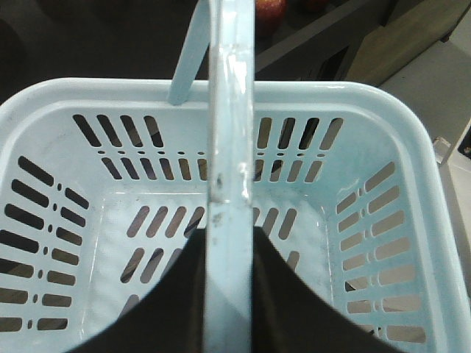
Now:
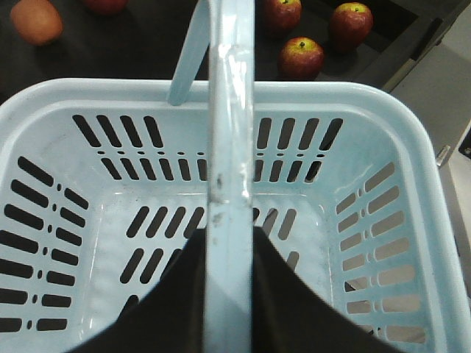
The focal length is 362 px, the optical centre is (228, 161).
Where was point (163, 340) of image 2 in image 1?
on the gripper
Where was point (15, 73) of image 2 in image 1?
[28, 14]
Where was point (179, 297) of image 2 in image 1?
on the gripper
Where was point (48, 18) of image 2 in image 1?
out of view
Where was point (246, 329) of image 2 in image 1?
moved
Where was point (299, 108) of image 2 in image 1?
moved
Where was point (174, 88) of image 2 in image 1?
moved
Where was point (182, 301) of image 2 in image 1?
on the gripper
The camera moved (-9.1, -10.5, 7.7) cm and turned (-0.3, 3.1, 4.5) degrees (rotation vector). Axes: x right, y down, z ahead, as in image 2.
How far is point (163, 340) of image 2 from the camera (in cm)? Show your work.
In image 1: it moves with the camera, so can't triangulate
Depth by eye ~ 6.0 cm
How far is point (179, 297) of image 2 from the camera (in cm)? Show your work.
In image 1: it moves with the camera, so can't triangulate
Depth by eye ~ 7.6 cm
